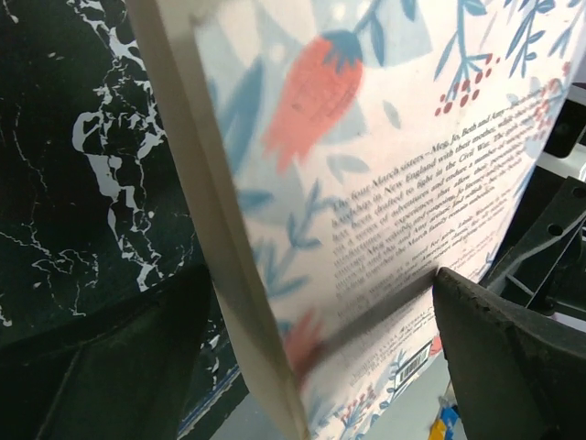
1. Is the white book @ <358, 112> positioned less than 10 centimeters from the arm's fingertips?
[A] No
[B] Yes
B
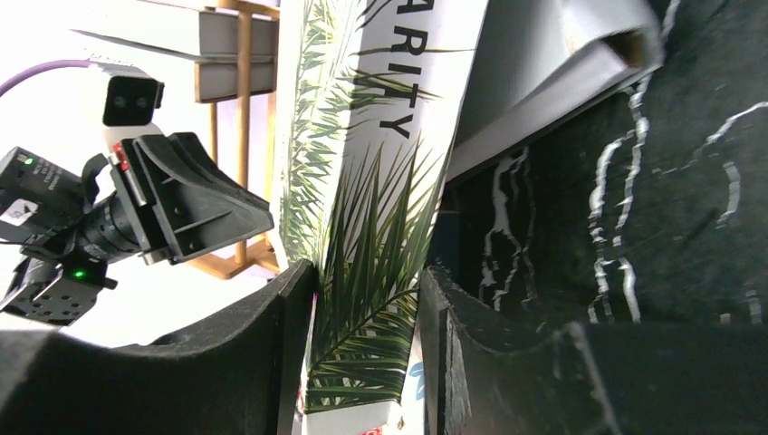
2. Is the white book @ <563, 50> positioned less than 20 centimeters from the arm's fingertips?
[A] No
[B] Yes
B
